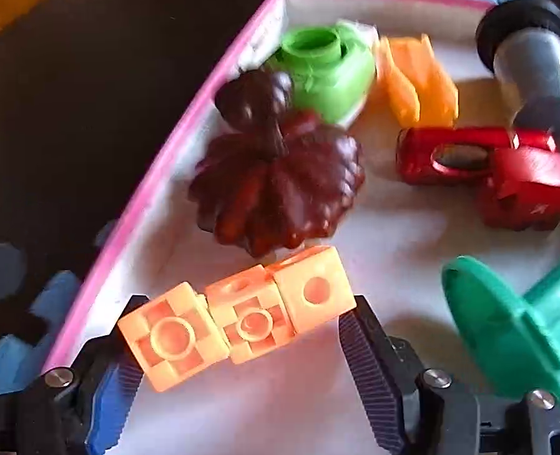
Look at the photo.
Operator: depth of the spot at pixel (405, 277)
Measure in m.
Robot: 0.14 m or so.
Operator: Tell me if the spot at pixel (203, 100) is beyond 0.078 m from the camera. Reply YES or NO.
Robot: YES
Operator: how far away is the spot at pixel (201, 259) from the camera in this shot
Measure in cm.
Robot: It's about 15 cm away.
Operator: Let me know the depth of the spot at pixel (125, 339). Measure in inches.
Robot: Somewhere near 4 in.
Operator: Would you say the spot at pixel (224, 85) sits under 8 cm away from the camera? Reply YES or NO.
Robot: NO
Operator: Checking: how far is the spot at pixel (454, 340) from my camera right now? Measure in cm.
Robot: Roughly 12 cm from the viewpoint.
